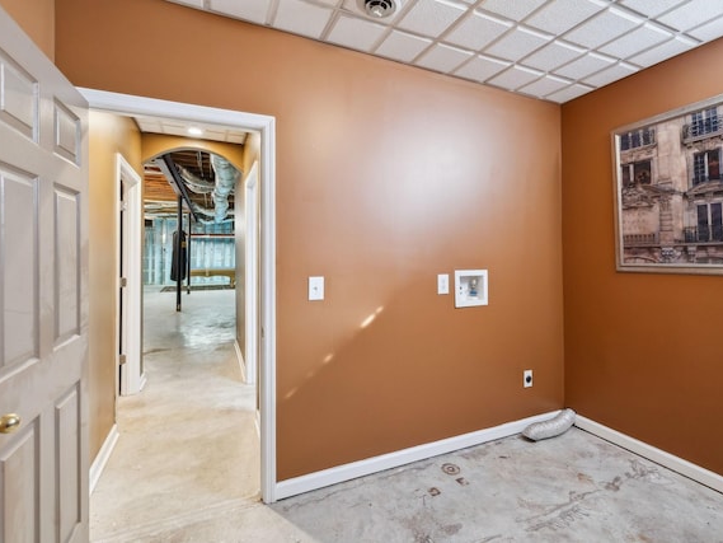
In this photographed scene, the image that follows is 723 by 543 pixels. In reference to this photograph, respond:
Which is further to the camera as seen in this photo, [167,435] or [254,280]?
[254,280]

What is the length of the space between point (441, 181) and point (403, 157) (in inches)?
12.9

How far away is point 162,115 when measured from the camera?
1.79m

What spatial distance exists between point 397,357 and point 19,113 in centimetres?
205

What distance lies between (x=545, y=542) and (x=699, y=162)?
2266mm

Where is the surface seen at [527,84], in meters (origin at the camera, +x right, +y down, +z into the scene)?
(1.20, -1.34, 2.55)

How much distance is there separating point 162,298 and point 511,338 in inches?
449

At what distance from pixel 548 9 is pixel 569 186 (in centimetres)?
145

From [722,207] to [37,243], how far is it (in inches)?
127

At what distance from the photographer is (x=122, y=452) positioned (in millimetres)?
2595

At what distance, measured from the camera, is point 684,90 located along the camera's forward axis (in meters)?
2.13

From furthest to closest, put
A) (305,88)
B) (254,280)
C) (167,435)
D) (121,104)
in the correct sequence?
(254,280) > (167,435) > (305,88) > (121,104)

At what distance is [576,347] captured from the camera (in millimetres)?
2834

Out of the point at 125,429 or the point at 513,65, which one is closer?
the point at 513,65

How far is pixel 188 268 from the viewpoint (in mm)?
13296

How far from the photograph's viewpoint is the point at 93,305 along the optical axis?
2332mm

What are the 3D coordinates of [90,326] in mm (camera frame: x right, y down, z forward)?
(-1675, 338, 2302)

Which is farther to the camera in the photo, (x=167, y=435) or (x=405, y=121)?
(x=167, y=435)

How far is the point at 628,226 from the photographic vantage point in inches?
96.2

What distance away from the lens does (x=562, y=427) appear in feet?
8.80

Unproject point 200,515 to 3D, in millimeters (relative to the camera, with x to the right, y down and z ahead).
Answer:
(-838, 1272, 1915)

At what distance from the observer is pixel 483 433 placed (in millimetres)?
2611

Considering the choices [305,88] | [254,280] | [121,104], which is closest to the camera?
[121,104]
